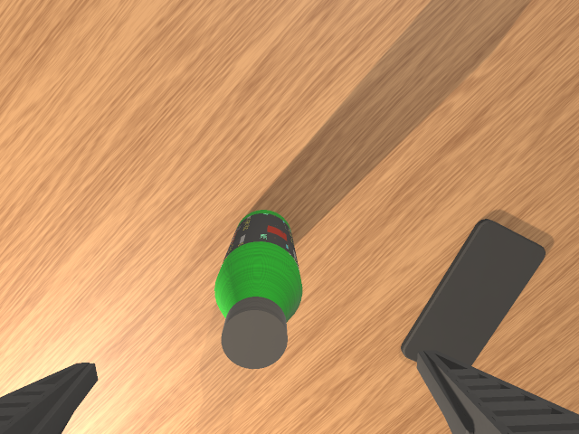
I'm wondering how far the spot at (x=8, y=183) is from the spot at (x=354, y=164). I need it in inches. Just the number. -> 11.8
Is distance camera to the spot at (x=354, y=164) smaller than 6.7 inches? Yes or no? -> No.
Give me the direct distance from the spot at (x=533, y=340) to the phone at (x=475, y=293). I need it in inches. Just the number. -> 3.8
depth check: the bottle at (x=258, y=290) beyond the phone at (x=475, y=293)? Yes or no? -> No.
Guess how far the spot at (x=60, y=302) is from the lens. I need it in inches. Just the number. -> 12.4
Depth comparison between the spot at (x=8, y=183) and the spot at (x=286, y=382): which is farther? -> spot at (x=286, y=382)
